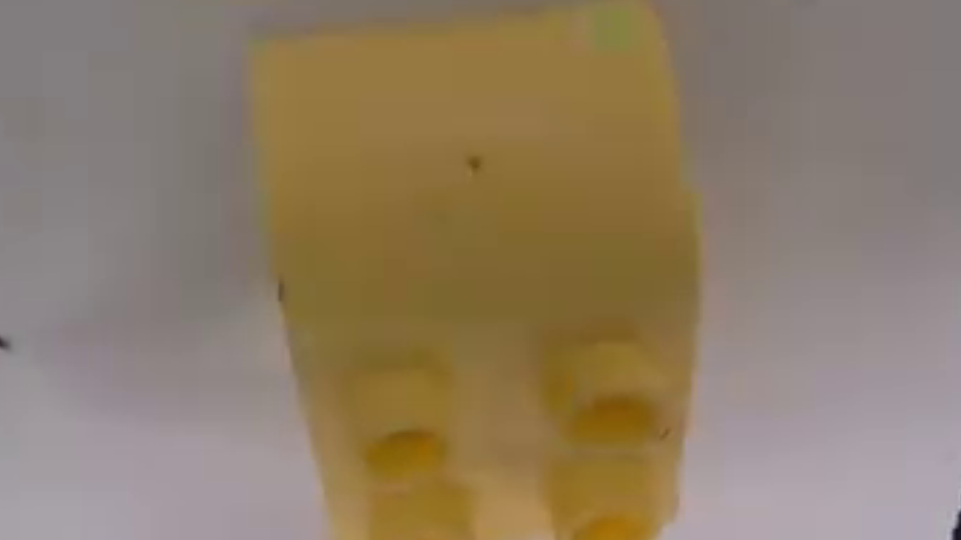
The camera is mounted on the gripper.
[request] Using the camera on my hand, how far up or down is the yellow block at pixel (473,180) from where I point? [inches]
[reply] up by 1.3 in
